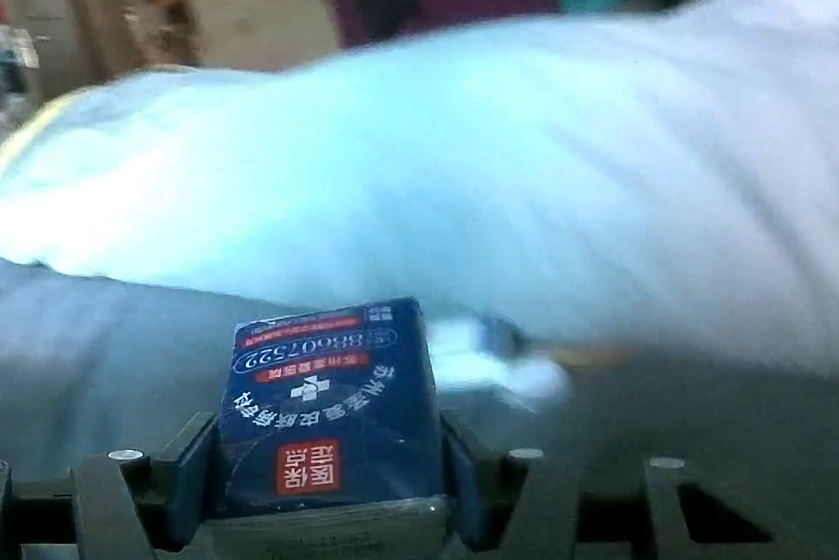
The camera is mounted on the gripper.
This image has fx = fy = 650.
(1) distance camera the dark blue tissue pack @ (x=331, y=409)
In inches, please. Number only.
Solution: 5.1
(2) What width must the gripper clear to close on the dark blue tissue pack @ (x=331, y=409) in inches? Number only.
Solution: 1.8
